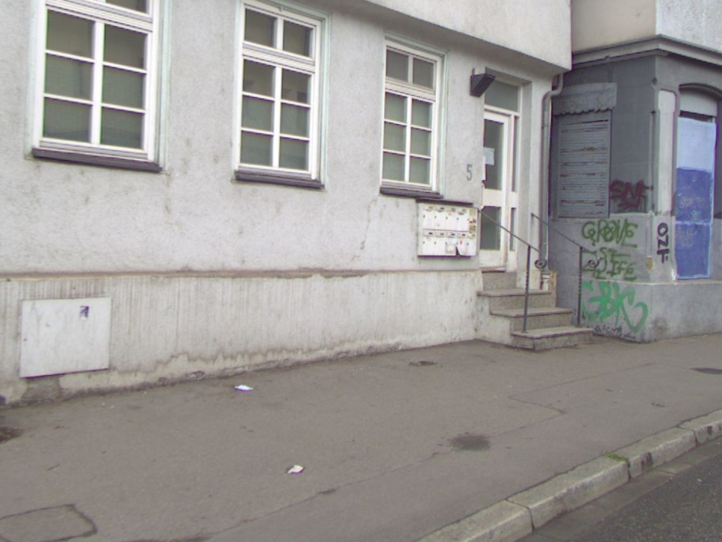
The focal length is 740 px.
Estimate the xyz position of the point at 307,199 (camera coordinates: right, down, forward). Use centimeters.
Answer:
(-53, -68, 730)

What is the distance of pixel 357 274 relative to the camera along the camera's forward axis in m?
7.80

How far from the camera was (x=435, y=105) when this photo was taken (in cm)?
900

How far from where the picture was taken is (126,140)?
5.87 m

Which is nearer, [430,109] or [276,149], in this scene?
[276,149]

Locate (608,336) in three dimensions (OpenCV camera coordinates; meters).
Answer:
(3.33, 0.83, 10.79)

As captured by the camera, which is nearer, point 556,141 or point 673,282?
point 673,282

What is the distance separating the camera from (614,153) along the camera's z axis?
11.0 meters

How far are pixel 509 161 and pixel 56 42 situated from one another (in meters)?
6.61

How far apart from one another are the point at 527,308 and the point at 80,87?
240 inches

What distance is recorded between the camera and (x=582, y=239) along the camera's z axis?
11411 mm

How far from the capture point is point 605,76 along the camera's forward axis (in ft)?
36.1

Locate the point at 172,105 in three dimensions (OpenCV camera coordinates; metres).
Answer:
(-1.60, -1.35, 6.08)

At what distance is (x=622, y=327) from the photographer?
11587 mm

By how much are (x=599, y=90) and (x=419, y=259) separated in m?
4.31

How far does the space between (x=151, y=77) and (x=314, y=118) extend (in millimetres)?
1960

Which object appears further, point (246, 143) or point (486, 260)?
point (486, 260)

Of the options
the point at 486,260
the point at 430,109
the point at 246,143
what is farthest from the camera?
the point at 486,260

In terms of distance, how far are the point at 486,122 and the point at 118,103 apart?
5.21 meters

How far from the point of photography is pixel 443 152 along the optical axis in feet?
29.9

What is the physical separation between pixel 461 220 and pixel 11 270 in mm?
5569

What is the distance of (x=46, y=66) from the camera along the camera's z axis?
5.28 m

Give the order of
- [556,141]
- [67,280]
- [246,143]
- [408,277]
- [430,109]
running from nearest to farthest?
[67,280] → [246,143] → [408,277] → [430,109] → [556,141]
